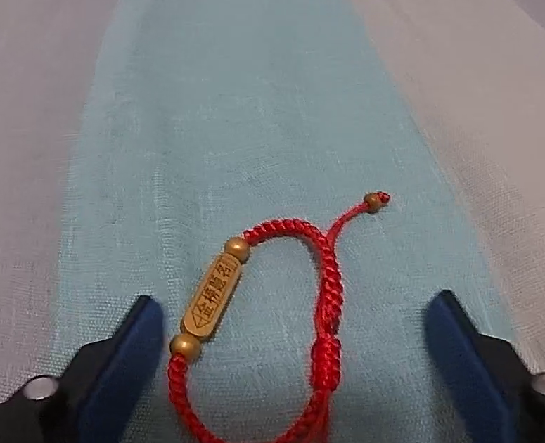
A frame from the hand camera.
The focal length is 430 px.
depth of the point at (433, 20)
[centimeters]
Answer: 22.5 cm, roughly.
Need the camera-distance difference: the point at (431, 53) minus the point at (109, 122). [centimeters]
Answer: 3.2 cm more distance.
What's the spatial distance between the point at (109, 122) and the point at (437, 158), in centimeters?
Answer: It comes to 13.3 cm.
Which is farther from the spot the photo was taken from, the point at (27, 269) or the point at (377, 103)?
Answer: That's the point at (377, 103).
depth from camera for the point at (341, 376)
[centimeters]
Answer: About 10.8 cm.
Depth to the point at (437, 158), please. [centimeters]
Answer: About 15.5 cm from the camera.
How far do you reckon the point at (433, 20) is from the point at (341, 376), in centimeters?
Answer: Best guess: 21.3 cm.
